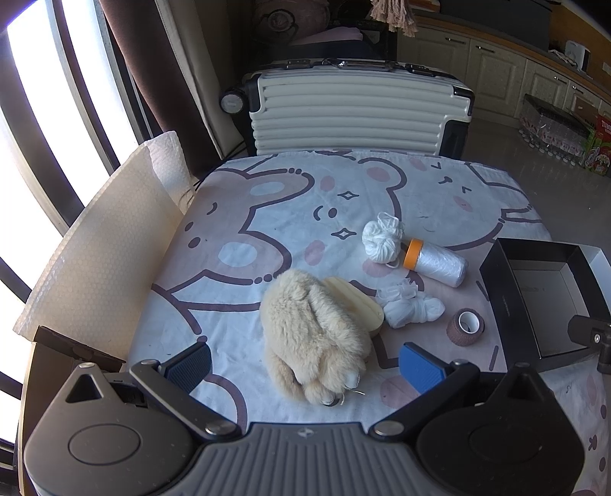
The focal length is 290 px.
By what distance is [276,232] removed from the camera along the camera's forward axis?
44.6 centimetres

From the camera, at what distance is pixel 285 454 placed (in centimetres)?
5.2

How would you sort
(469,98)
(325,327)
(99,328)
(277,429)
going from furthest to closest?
(469,98)
(99,328)
(325,327)
(277,429)

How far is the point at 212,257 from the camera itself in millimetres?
432

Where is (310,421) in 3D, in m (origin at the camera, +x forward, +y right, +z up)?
(0.279, 0.006, -0.152)

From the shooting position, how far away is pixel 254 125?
0.536 meters

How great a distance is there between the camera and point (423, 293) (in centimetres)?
32.9

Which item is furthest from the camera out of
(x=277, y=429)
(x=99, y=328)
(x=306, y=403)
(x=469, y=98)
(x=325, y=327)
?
(x=469, y=98)

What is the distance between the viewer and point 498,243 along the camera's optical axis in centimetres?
31.4

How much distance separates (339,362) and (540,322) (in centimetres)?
31.8

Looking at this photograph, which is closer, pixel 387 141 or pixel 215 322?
pixel 215 322

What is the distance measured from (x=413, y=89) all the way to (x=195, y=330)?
57.7cm

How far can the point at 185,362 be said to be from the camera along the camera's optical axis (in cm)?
10.8

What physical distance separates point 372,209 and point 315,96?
0.855 ft

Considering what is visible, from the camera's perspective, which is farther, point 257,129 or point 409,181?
point 257,129

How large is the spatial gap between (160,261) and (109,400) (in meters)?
0.450

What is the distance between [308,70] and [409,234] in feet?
1.275

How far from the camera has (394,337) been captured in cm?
32.5

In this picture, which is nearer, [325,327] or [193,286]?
[325,327]

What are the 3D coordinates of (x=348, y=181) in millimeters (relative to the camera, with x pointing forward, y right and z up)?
(513, 82, 186)

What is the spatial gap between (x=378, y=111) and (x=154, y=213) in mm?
477

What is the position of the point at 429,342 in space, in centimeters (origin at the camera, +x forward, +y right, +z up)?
(31.8, 15.2, -7.7)

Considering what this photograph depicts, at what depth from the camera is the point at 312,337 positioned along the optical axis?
266 millimetres
